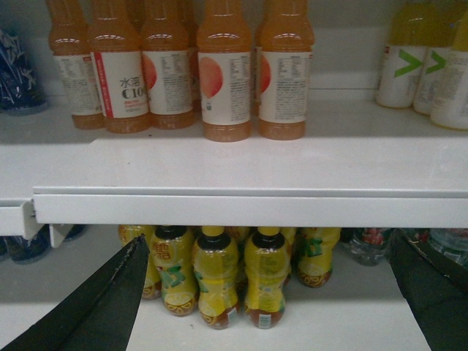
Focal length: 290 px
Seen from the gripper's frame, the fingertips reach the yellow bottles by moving 4 cm to the left, 26 cm down and 21 cm forward.
